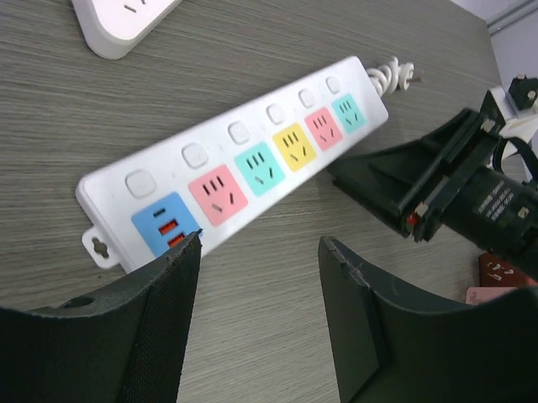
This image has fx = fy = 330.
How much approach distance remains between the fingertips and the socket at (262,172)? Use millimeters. approximately 98 millimeters
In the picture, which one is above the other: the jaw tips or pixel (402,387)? the jaw tips
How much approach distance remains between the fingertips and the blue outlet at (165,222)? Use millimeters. approximately 42 millimeters
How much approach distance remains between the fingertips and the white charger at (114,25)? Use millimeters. approximately 143 millimeters
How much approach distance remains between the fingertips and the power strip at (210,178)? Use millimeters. approximately 78 millimeters
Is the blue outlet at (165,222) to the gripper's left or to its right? left
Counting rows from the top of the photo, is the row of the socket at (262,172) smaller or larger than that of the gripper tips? smaller
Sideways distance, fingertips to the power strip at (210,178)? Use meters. 0.037 meters to the left
